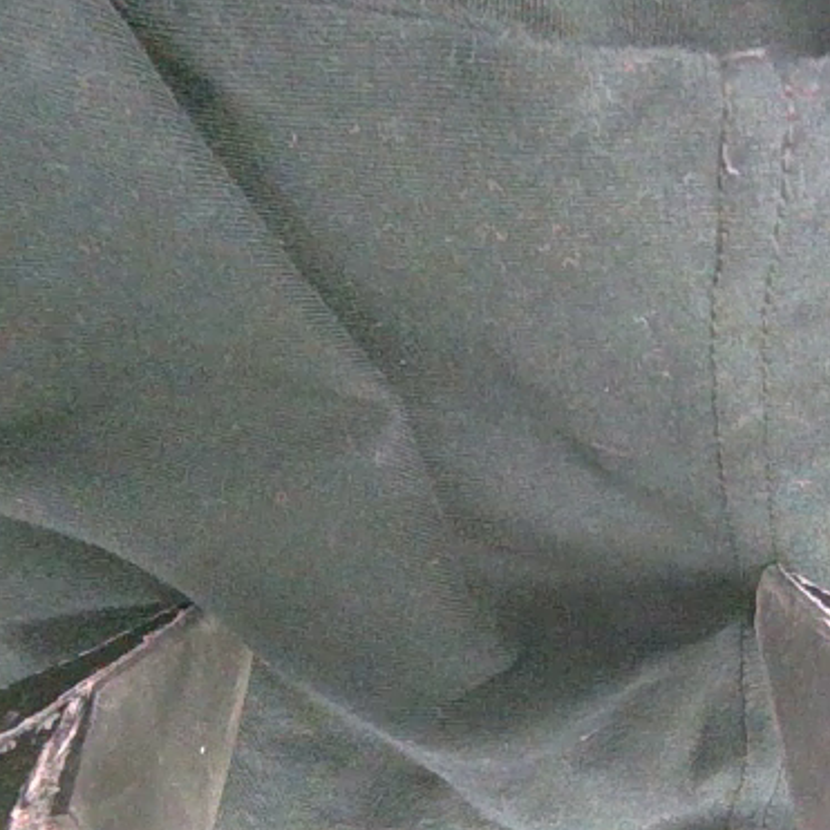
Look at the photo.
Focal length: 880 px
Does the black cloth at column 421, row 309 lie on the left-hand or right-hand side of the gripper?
I'm going with left.
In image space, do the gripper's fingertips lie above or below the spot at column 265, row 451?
The gripper's fingertips appear below the spot at column 265, row 451 in the 2D image.
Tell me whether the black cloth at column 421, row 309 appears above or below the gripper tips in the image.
In the image, the black cloth at column 421, row 309 is above the gripper tips.
